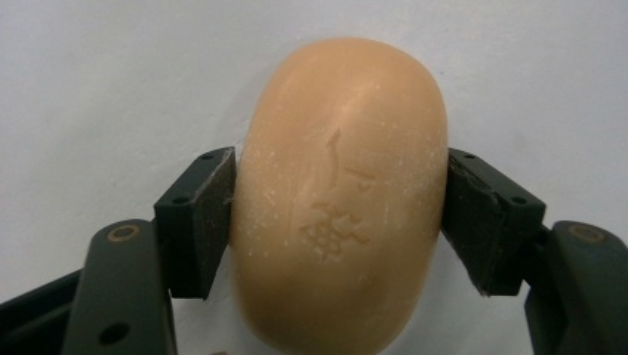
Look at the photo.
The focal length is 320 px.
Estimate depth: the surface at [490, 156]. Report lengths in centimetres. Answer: Roughly 11.0 centimeters
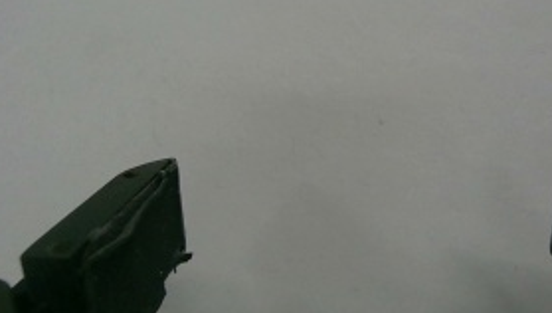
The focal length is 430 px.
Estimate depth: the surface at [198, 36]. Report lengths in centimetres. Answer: Roughly 18.7 centimeters
